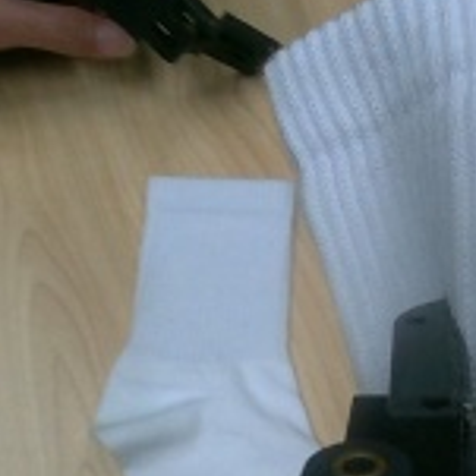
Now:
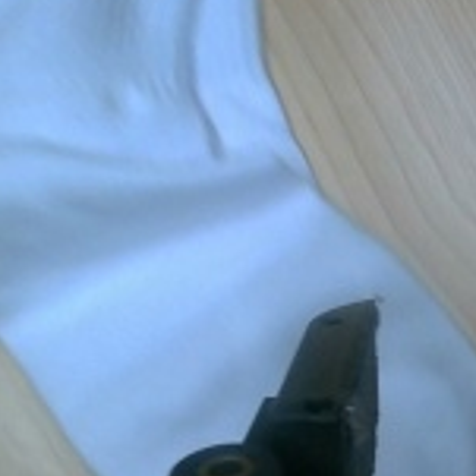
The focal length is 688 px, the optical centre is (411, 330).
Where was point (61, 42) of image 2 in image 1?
[170, 331]
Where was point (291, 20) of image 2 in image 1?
[307, 324]
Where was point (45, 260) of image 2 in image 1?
[146, 465]
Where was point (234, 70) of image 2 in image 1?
[270, 355]
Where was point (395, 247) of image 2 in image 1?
hidden
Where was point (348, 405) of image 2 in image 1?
on the gripper
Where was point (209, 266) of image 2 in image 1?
out of view
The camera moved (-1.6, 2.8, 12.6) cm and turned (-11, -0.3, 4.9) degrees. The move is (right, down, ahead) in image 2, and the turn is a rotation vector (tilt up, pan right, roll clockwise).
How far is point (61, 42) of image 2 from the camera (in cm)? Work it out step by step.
Same point in image 1: (170, 331)
Lens distortion: small
Corrected for the turn = (170, 331) rotated by (11, 0.3, -4.9) degrees = (166, 219)
Shift in y = 219 − 42 = 177 px
Pixels from centre = 219 − 330 = -111 px
Depth = (focal length × move down − pixels from centre × move ahead) / shift = (688 × 2.8 − (-111) × 12.6) / 177 = (1926.4 − (-1398.6)) / 177 = 3325 / 177 = 18.8 cm
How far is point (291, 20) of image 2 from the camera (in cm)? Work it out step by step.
Same point in image 1: (307, 324)
Lens distortion: small
Corrected for the turn = (307, 324) rotated by (11, 0.3, -4.9) degrees = (303, 199)
Shift in y = 199 − 20 = 179 px
Pixels from centre = 199 − 330 = -131 px
Depth = (focal length × move down − pixels from centre × move ahead) / shift = (688 × 2.8 − (-131) × 12.6) / 179 = (1926.4 − (-1650.6)) / 179 = 3577 / 179 = 20.0 cm
